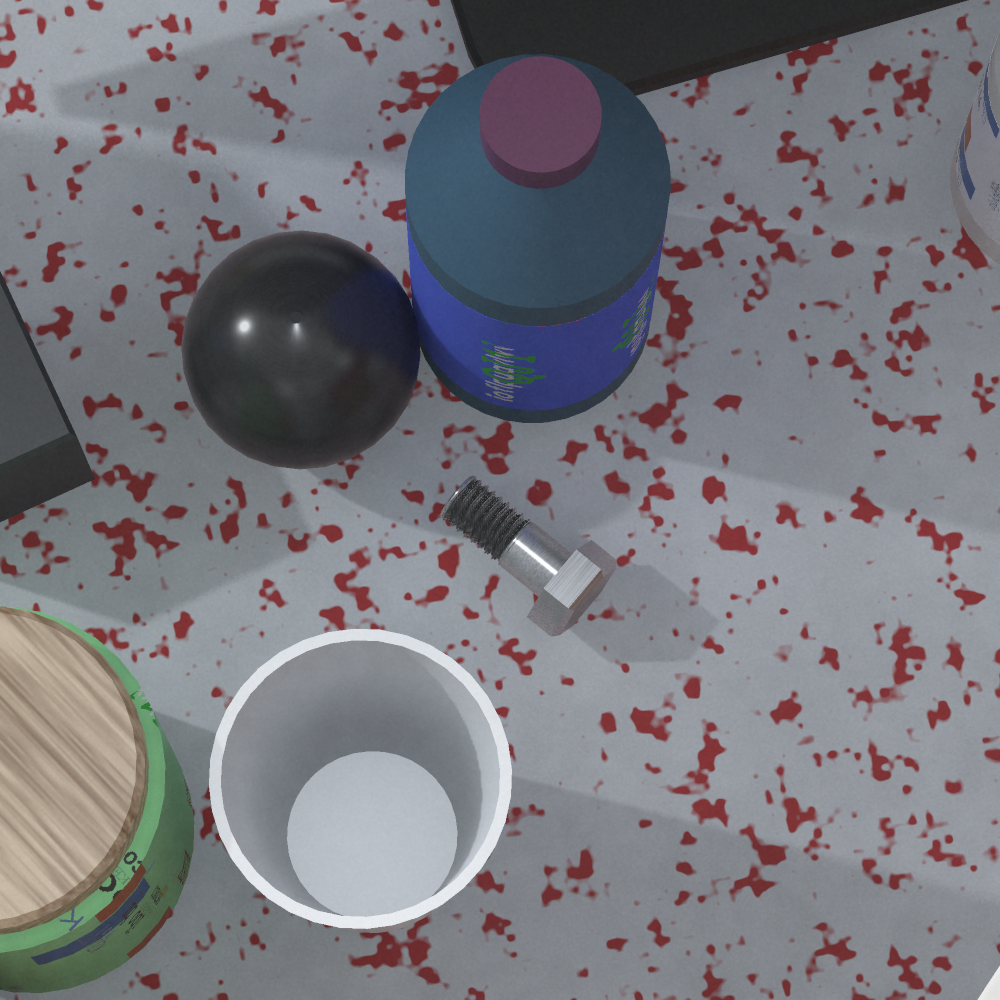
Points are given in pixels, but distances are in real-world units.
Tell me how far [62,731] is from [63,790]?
15 millimetres

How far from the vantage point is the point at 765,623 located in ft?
3.536

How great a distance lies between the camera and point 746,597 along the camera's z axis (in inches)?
42.50

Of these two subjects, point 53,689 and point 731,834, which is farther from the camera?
point 731,834

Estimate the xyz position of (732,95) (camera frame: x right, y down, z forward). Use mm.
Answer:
(68, -119, 1114)

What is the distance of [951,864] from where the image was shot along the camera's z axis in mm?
1063

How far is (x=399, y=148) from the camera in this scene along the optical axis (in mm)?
1110

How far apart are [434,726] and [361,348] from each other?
10.5cm

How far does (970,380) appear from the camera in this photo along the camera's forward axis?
1094 millimetres

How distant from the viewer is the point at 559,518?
3.558ft

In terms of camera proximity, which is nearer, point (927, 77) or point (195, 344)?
point (195, 344)

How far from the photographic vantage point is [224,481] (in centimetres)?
108.7

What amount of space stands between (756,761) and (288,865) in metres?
0.135

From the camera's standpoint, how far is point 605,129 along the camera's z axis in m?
0.957

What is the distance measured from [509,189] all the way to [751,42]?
0.598ft

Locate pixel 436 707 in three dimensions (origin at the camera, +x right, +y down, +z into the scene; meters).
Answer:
(-0.017, 0.055, 1.002)

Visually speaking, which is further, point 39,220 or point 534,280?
point 39,220
